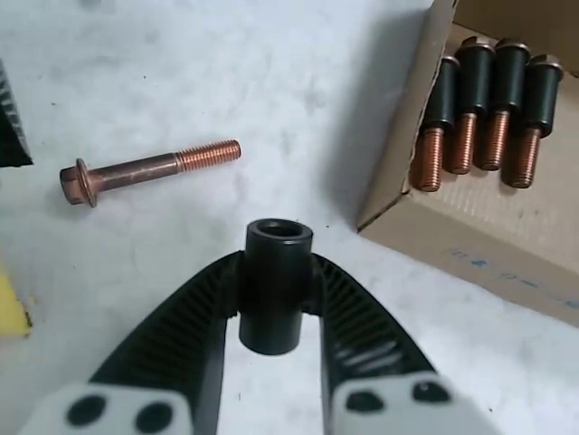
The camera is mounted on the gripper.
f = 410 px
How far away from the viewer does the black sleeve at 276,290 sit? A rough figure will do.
12 cm
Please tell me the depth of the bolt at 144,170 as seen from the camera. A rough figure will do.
18 cm
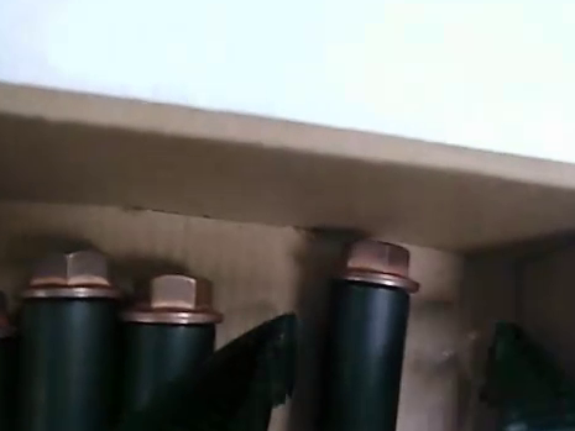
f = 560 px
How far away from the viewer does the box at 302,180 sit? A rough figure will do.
9 cm
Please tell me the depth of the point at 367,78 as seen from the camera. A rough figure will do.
14 cm
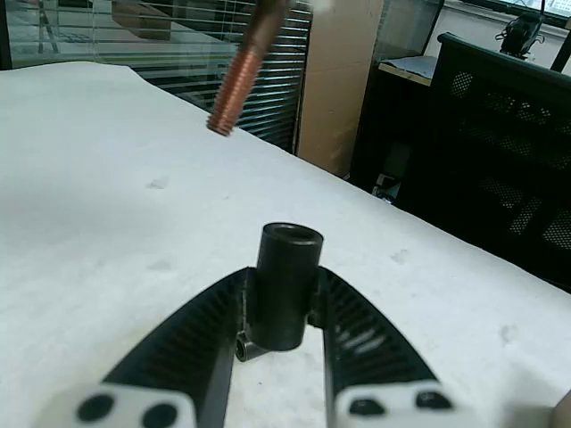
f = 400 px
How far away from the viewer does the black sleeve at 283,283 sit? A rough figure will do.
13 cm
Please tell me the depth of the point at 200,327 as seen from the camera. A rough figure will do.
10 cm
